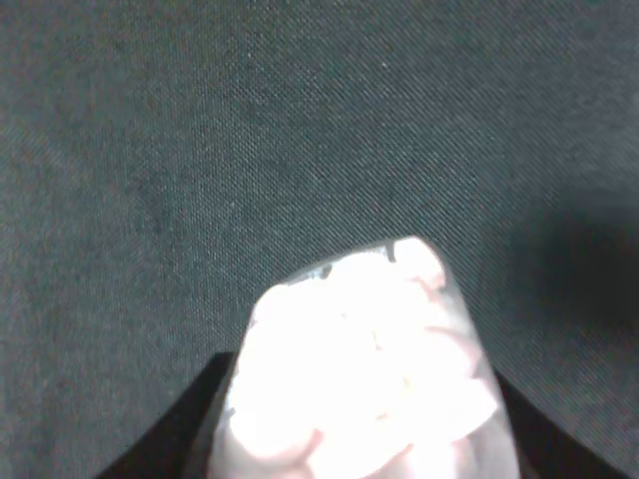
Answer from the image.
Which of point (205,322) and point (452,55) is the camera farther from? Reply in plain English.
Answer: In this photo, of point (205,322) and point (452,55), the more distant one is point (205,322).
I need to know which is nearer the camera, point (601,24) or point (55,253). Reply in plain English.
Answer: In the depth comparison of point (601,24) and point (55,253), the closer one is point (601,24).
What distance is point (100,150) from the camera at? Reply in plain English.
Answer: The camera is separated from point (100,150) by 27.1 centimetres.
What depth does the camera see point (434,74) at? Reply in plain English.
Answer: The distance from the camera to point (434,74) is 25.2 centimetres.
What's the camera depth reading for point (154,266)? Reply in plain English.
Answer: The camera sees point (154,266) at a depth of 28.7 centimetres.
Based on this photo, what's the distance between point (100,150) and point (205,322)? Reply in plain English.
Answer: A string stretched from point (100,150) to point (205,322) would measure 9.3 centimetres.
